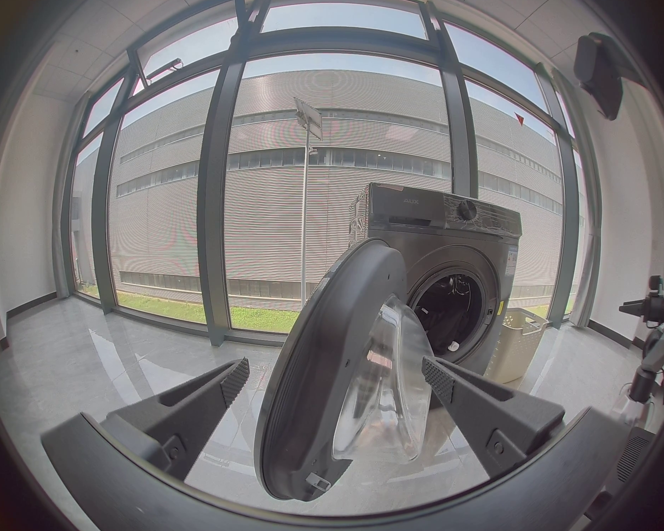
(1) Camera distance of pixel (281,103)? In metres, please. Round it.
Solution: approximately 0.91 m
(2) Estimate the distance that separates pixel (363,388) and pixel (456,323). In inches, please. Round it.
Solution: approximately 22 in
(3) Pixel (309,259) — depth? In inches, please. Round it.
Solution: approximately 42 in
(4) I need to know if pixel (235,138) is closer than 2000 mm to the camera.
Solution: yes
